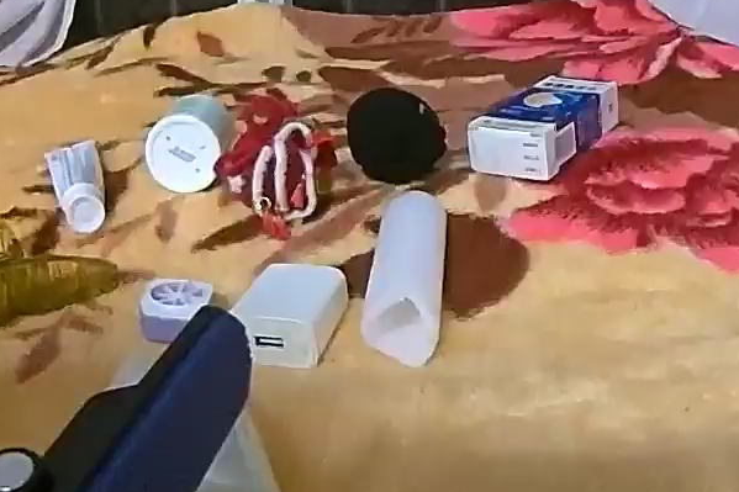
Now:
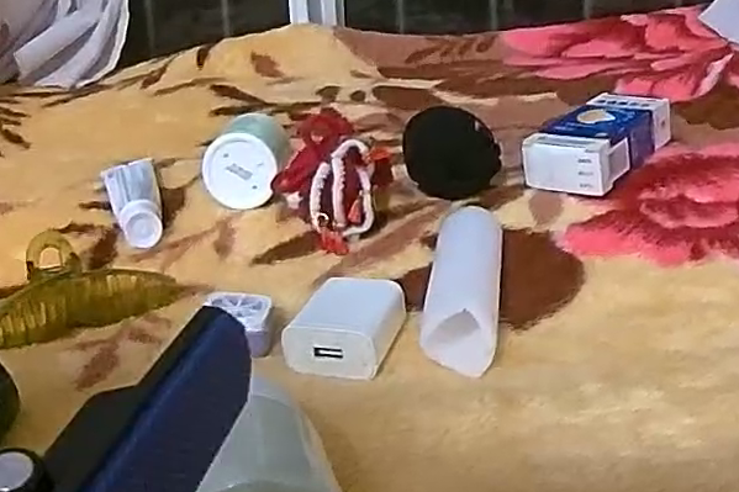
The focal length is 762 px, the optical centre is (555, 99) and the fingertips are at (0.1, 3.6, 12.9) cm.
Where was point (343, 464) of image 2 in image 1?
[281, 458]
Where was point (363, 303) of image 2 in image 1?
[304, 290]
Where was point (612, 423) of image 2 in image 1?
[556, 415]
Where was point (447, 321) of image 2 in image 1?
[389, 309]
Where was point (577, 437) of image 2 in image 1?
[522, 429]
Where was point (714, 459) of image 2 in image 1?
[661, 453]
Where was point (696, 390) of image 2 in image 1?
[642, 381]
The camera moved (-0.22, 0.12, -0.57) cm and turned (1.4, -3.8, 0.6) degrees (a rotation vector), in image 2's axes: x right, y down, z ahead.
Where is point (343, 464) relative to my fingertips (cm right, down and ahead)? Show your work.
Match in image 1: (281, 458)
Lens distortion: too large to triangulate
Estimated depth ~ 20.1 cm
Right of the camera ~ -6.3 cm
Down from the camera ~ 10.8 cm
Offset = (right, down, depth) - fingertips = (-6.3, 10.8, 20.1) - (0.1, 3.6, 12.9) = (-6.4, 7.2, 7.2) cm
Between the fingers? no
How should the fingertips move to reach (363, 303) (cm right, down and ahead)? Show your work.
Match in image 1: (304, 290)
Lens distortion: too large to triangulate
Estimated depth ~ 30.0 cm
Right of the camera ~ -7.9 cm
Down from the camera ~ 8.4 cm
Offset = (right, down, depth) - fingertips = (-7.9, 8.4, 30.0) - (0.1, 3.6, 12.9) = (-8.0, 4.8, 17.1) cm
Between the fingers? no
